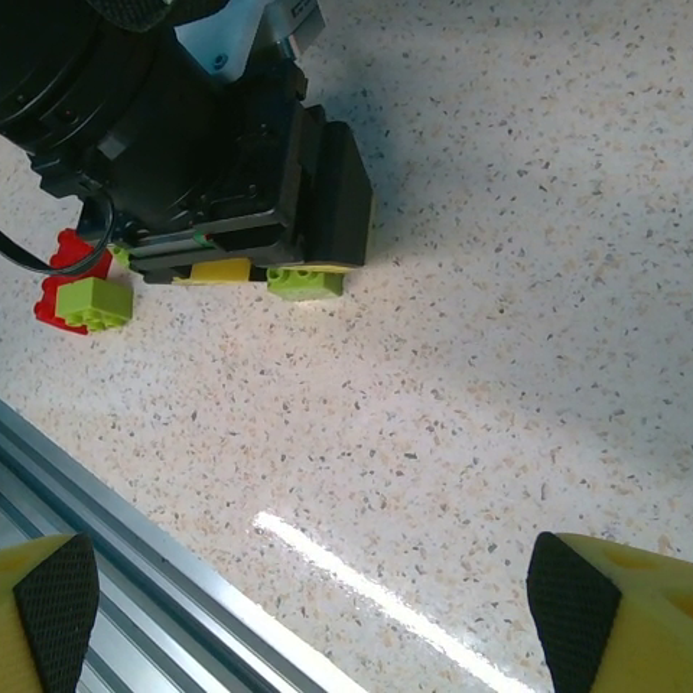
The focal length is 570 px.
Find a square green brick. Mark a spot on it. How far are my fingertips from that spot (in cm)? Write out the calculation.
Where the fingertips would meet: pixel (312, 562), depth ~ 9.3 cm
Square green brick: pixel (94, 303), depth ~ 32.4 cm
Forward = object depth - fingertip depth = 32.4 - 9.3 = 23.1 cm
Right of the fingertips ~ -12.2 cm
Down from the fingertips ~ -6.2 cm
Straight-line distance = sqrt(forward**2 + right**2 + down**2) = sqrt(23.1**2 + (-12.2)**2 + (-6.2)**2) = 26.8 cm
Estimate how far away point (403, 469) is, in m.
0.244
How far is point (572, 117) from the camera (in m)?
0.235
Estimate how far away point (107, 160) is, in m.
0.168
